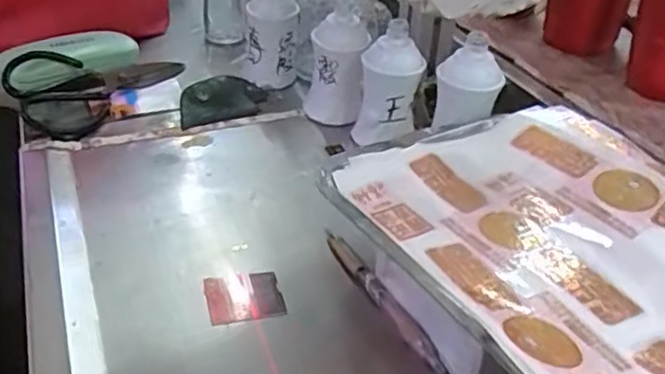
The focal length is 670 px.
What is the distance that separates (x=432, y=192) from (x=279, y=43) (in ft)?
0.895

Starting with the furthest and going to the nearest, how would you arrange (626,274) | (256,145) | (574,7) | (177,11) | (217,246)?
(177,11) → (574,7) → (256,145) → (217,246) → (626,274)

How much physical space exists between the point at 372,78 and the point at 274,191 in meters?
0.142

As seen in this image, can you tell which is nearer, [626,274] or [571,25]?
[626,274]

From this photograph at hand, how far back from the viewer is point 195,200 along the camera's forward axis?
21.38 inches

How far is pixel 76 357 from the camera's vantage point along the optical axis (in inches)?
16.14

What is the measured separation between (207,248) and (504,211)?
8.45 inches

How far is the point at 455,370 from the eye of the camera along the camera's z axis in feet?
1.405

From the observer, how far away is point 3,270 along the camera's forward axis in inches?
55.93

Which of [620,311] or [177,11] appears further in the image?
[177,11]

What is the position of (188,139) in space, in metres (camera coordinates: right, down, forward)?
(-0.138, -0.045, 0.622)

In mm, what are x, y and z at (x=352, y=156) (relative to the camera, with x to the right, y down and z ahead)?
(14, -24, 507)

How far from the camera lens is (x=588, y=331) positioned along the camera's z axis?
401mm

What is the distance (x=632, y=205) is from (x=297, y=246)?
0.760 ft

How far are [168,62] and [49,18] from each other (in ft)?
0.531

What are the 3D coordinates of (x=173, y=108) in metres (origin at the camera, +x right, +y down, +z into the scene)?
(-0.161, -0.079, 0.653)

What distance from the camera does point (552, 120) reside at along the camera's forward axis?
564 mm

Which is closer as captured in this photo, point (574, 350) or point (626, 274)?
point (574, 350)

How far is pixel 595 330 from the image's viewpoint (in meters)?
0.403

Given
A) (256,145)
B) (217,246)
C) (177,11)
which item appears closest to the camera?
(217,246)

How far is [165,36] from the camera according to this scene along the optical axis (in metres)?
0.790

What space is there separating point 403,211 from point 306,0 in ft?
1.077

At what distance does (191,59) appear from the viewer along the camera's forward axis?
770 mm
